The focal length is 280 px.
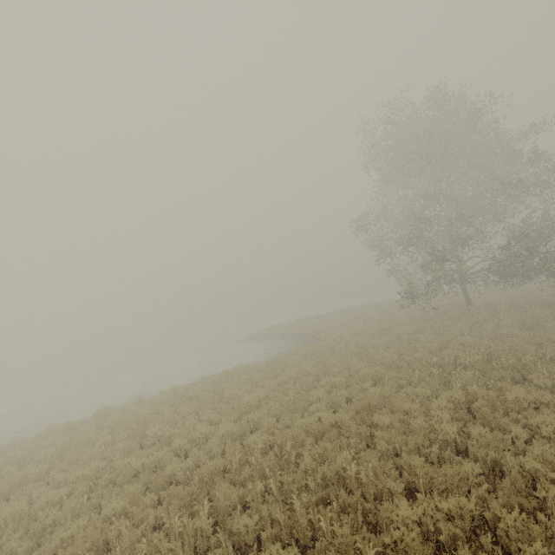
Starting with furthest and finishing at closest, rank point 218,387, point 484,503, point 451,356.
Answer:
1. point 218,387
2. point 451,356
3. point 484,503

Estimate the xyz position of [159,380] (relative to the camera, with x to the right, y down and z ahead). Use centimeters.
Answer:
(-940, 822, 2220)

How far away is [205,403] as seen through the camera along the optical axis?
1311cm

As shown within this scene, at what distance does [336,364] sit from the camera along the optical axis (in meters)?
15.5

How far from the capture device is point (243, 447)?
9336 mm

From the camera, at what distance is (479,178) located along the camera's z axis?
826 inches

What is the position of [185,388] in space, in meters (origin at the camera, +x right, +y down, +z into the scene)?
(-5.57, 6.72, 16.73)

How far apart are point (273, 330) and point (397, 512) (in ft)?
100

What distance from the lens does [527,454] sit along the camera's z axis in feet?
19.5

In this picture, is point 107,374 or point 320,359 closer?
point 320,359

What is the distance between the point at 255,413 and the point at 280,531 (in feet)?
18.6

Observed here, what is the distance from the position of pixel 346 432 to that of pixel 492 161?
22609 millimetres

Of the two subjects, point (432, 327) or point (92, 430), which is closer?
point (92, 430)

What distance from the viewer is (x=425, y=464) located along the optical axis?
640 centimetres

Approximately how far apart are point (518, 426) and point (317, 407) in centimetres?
561

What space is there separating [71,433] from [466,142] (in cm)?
2885

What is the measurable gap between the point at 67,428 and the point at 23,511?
23.3ft

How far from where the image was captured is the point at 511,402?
8070 millimetres

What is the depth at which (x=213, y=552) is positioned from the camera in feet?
16.9

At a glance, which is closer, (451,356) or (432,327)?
(451,356)

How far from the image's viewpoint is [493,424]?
736 cm

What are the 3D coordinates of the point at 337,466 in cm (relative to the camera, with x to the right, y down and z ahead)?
(142, 445, 652)

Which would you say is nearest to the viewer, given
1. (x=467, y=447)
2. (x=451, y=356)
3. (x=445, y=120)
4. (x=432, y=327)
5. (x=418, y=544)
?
(x=418, y=544)
